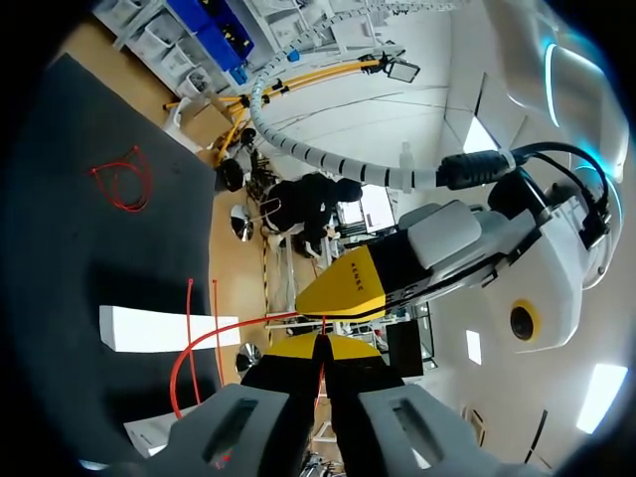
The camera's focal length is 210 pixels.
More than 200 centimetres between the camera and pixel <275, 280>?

Yes

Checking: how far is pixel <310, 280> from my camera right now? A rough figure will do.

I'd say 360 centimetres.

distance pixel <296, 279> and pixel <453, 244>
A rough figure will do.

About 306 centimetres.

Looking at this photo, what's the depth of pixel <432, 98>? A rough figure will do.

Pixel <432, 98> sits about 192 centimetres away.

